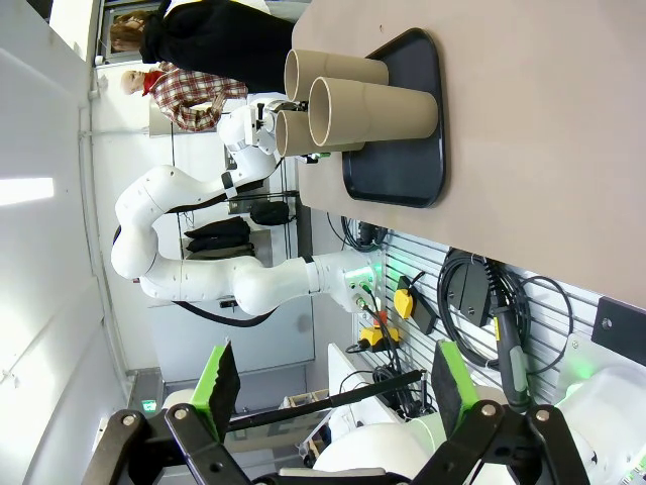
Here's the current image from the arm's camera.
Input: Depth comparison between the surface at (231, 245) and the surface at (381, 218): which is farther?
Output: surface at (231, 245)
Input: What distance separates the cups at (374, 100) from the camera (cm)?
Output: 40.9
Input: I need the depth offset of the surface at (190, 216) relative to the emergency-stop box at (380, 337), please. Use cm.
Output: 307.3
Input: Range to the surface at (266, 115) (cm)?
Output: 71.6
